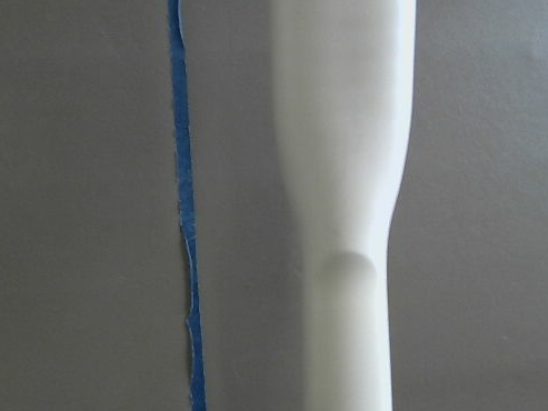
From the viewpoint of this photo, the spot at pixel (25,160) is 34.2 cm away.
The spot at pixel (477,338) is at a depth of 36.8 cm.
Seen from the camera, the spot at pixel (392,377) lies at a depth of 36.5 cm.
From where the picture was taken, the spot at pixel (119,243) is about 34.8 cm away.
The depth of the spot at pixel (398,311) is 36.3 cm.
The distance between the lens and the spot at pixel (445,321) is 36.5 cm.
